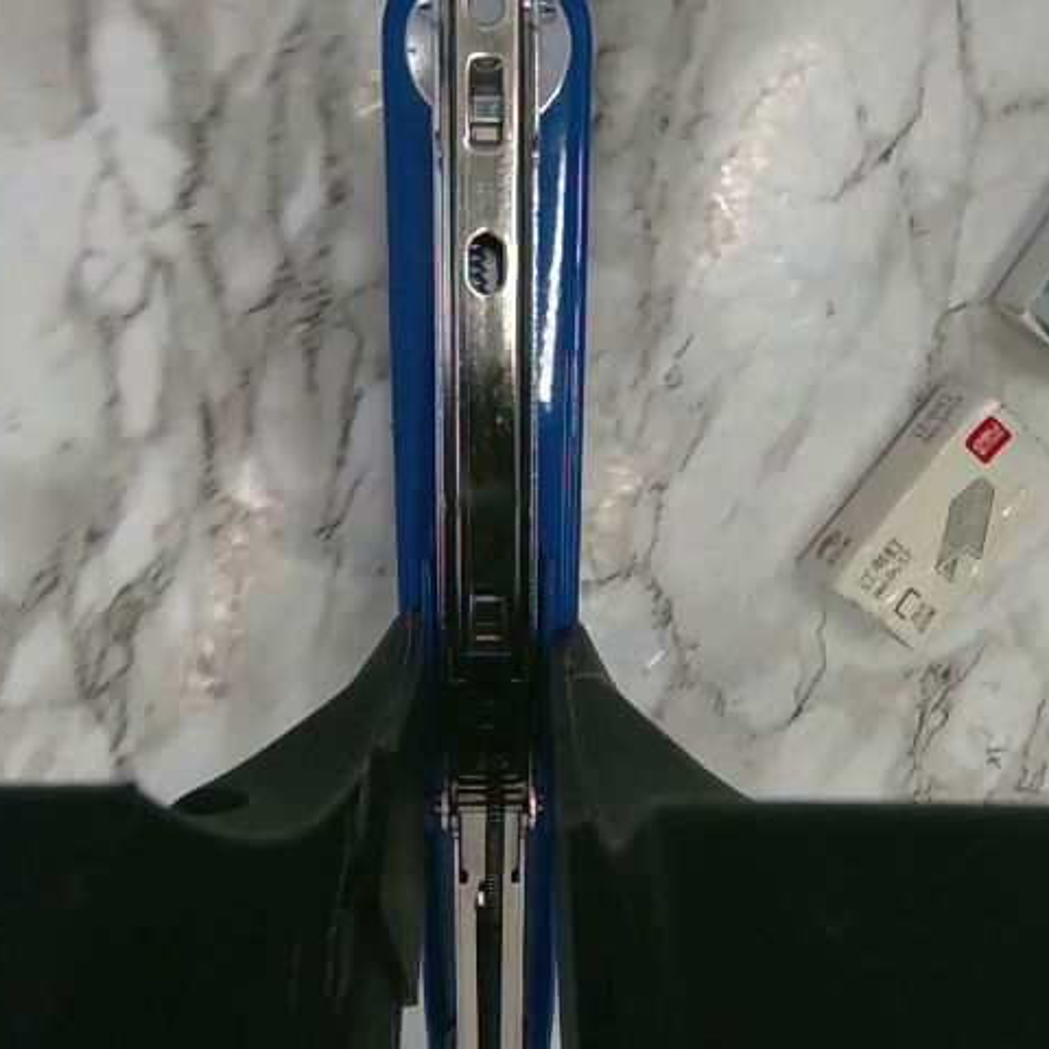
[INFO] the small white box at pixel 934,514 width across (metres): 0.035
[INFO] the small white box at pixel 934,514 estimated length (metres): 0.052
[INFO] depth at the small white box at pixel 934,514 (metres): 0.189
